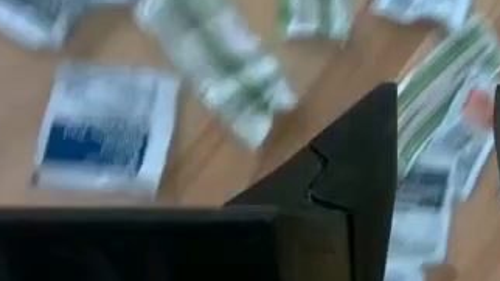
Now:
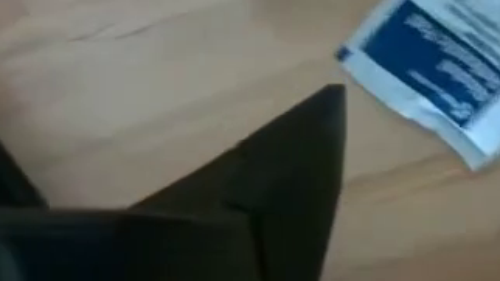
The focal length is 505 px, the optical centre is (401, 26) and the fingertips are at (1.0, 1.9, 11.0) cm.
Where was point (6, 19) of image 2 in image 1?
out of view
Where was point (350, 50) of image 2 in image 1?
[38, 172]
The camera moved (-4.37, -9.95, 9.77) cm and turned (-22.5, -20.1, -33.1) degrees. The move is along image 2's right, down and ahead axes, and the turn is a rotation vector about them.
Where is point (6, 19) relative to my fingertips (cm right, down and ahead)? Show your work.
Match in image 1: out of view, so can't triangulate
Estimated depth ~ 13.6 cm
Right of the camera ~ -10.8 cm
Down from the camera ~ -0.2 cm
From the fingertips = (right, down, depth) - fingertips = (-10.8, -0.2, 13.6) - (1.0, 1.9, 11.0) = (-11.8, -2.1, 2.6) cm
Between the fingers? no
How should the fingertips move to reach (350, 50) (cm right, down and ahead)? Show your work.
Match in image 1: (38, 172)
Lens distortion: small
Without the rotation = (38, 172) rotated by (22.5, 20.1, 33.1) degrees = (282, -175)
Shift in y = -175 - 50 = -225 px
Pixels from centre = -175 - 26 = -201 px
Depth = (focal length * move down - pixels from centre * move ahead) / shift = (505 * (-9.95) - (-201) * 9.77) / (-225) = (-5024.75 - (-1963.77)) / (-225) = -3060.98 / (-225) = 13.6 cm
Right of the camera = (x - centre x) * depth / focal length = (350 - 401) * 13.6 / 505 = -1.4 cm
Down from the camera = (y - centre y) * depth / focal length = (50 - 26) * 13.6 / 505 = 0.6 cm
From the fingertips = (right, down, depth) - fingertips = (-1.4, 0.6, 13.6) - (1.0, 1.9, 11.0) = (-2.4, -1.3, 2.6) cm
Between the fingers? no
